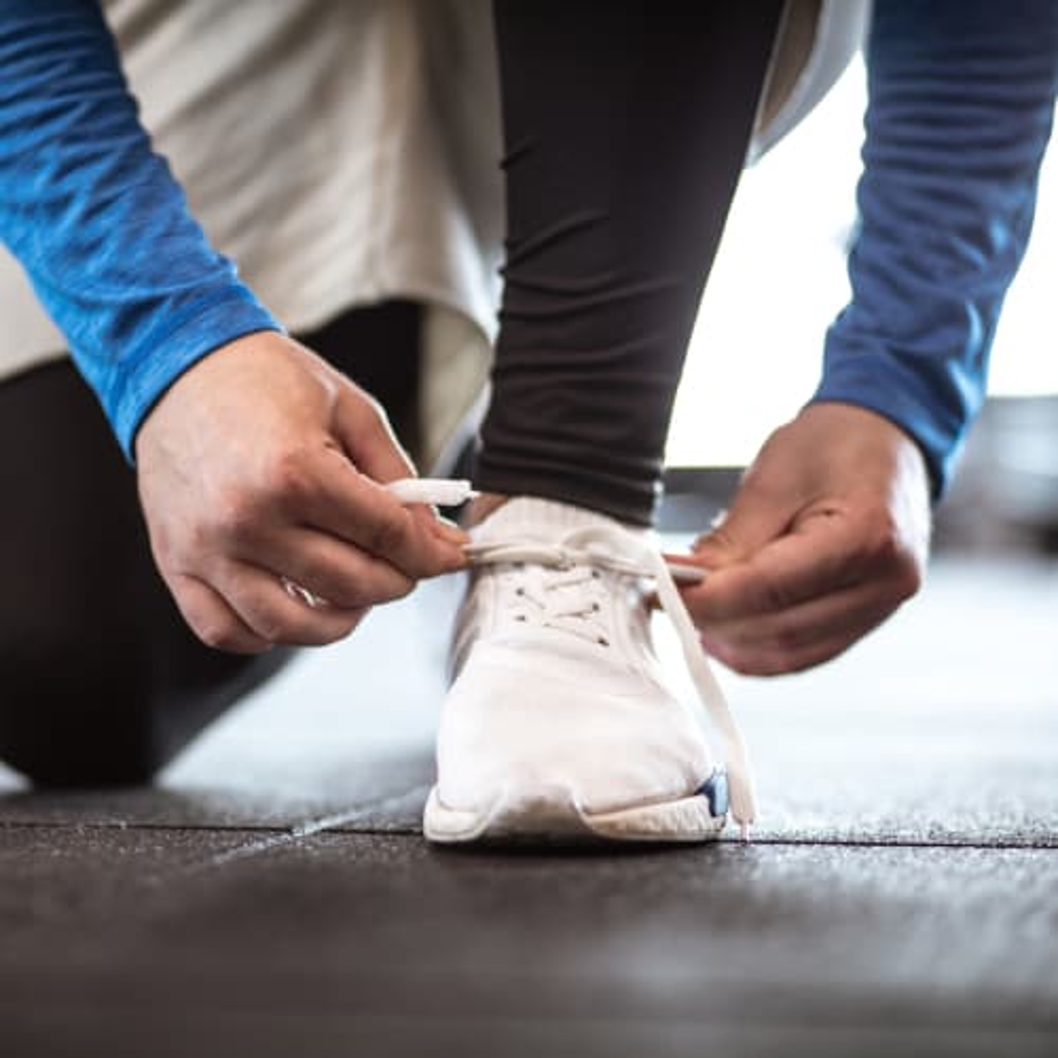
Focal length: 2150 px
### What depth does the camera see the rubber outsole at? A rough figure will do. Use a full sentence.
The rubber outsole is at a depth of 29 inches.

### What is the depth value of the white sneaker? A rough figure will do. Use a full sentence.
From where the picture was taken, the white sneaker is about 31 inches away.

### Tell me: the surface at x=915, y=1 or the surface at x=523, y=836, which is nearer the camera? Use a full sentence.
Out of the surface at x=915, y=1 and the surface at x=523, y=836, closest to the camera is the surface at x=523, y=836.

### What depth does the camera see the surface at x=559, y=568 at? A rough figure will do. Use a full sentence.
Relative to the camera, the surface at x=559, y=568 sits at a depth of 33 inches.

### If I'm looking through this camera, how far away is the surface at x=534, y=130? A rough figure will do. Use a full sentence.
The distance between the lens and the surface at x=534, y=130 is 35 inches.

